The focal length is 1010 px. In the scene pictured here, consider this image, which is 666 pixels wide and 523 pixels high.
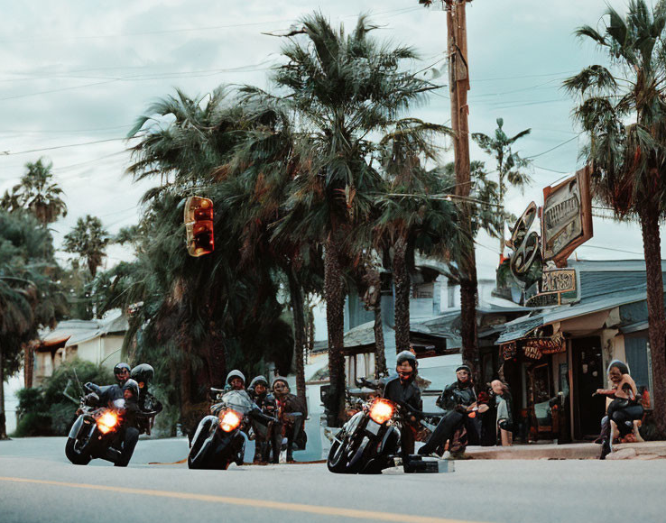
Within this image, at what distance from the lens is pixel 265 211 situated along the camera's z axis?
26476mm

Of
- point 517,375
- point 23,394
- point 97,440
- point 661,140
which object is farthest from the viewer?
point 23,394

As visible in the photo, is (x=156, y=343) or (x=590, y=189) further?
(x=156, y=343)

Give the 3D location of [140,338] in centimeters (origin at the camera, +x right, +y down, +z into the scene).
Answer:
(-713, 286, 3746)

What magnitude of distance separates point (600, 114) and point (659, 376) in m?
5.99

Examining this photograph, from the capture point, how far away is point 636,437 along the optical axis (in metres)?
16.0

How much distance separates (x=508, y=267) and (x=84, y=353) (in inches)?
1393

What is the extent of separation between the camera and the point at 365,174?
2427 centimetres

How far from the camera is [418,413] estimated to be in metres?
11.3

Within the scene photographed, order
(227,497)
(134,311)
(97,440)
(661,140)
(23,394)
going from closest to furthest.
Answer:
(227,497) < (97,440) < (661,140) < (134,311) < (23,394)

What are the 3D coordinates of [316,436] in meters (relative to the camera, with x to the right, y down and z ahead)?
(-0.36, 3.76, 21.52)

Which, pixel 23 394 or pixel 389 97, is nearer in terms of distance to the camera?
pixel 389 97

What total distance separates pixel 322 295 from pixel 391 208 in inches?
477

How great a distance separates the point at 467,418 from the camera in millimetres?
14630

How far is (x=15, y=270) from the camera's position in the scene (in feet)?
171

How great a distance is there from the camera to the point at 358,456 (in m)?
10.7

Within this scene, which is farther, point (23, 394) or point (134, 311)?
point (23, 394)

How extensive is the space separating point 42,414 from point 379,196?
98.0 ft

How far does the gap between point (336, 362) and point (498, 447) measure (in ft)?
25.9

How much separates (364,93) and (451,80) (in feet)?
11.0

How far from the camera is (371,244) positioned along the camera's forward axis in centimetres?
2453

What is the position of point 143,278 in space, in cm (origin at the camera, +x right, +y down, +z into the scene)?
(-647, 57, 3468)

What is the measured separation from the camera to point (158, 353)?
38499 millimetres
